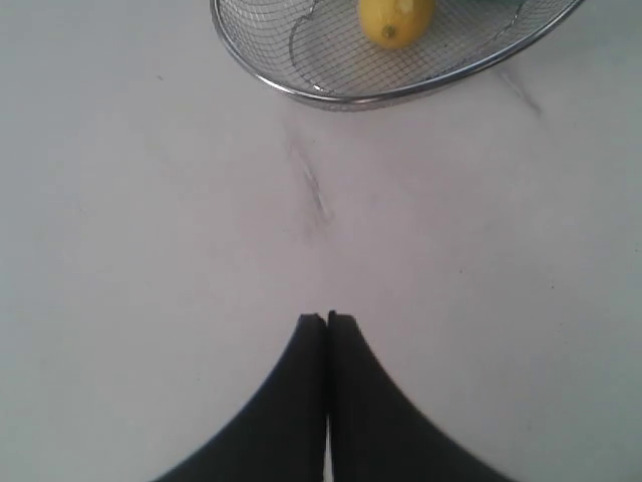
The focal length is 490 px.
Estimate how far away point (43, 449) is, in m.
0.288
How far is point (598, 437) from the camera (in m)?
0.281
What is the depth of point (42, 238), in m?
0.349
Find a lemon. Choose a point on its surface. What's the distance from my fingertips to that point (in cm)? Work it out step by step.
Where the fingertips would meet: at (326, 350), depth ≈ 12.0 cm
Lemon: at (396, 20), depth ≈ 35.5 cm
Forward = object depth - fingertip depth = 35.5 - 12.0 = 23.5 cm
Right of the fingertips ≈ 5.3 cm
Down from the fingertips ≈ -17.3 cm
Total distance = sqrt(forward^2 + right^2 + down^2) = sqrt(23.5^2 + 5.3^2 + (-17.3)^2) = 29.7 cm
